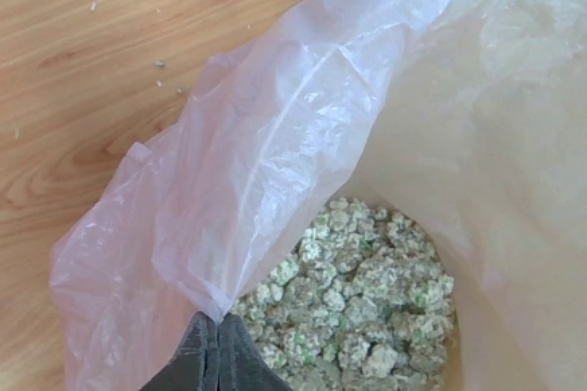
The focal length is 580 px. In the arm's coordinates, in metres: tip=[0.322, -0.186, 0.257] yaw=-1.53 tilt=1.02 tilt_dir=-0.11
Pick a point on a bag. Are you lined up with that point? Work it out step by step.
Bag: at (291, 144)
Where the gripper would land if it went straight down: (129, 321)
Offset right in the picture ≈ 0.018 m
Offset up in the picture ≈ 0.047 m
Picture right, in the arm's axes = (cos(yaw), sin(yaw)) = (cos(-1.53), sin(-1.53)) = (0.041, -0.999)
Picture up, in the arm's axes = (-sin(yaw), cos(yaw)) = (0.999, 0.041)
Move = offset right × picture right + offset up × picture up = 0.018 × (0.041, -0.999) + 0.047 × (0.999, 0.041) = (0.048, -0.016) m
New position = tip + move = (0.322, -0.186) + (0.048, -0.016) = (0.370, -0.202) m
Length of the move = √(0.048² + (-0.016)²) = 0.051 m
Lined up (within 0.02 m)? 0.051 ≥ 0.02, so no
